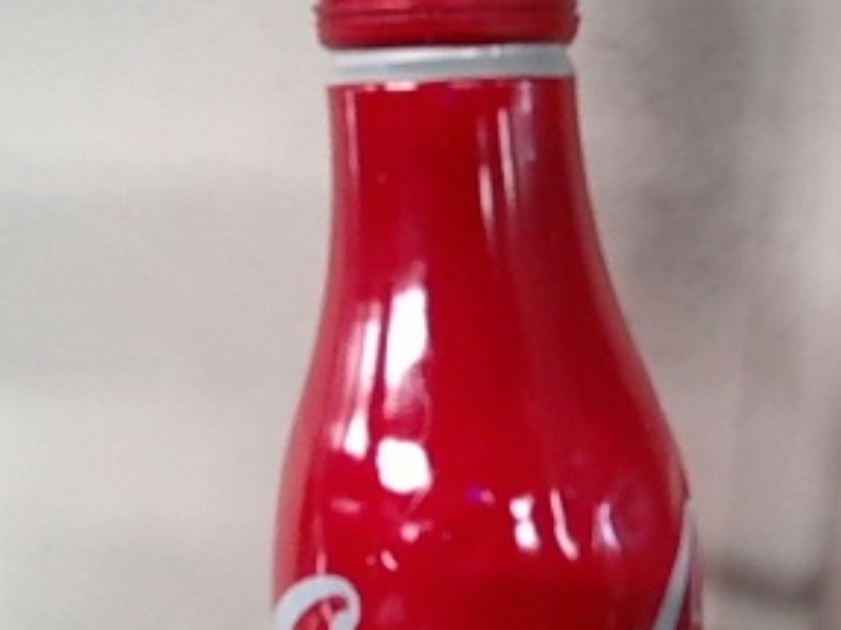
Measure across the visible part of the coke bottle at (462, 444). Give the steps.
Actual size ~ 4.0 cm
Endpoints: (288, 451), (672, 437)
Size in the image = sqrt((672 - 288)**2 + (451 - 437)**2) = 384 px
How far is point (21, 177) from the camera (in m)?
0.192
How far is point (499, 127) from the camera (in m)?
0.108
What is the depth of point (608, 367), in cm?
11.4
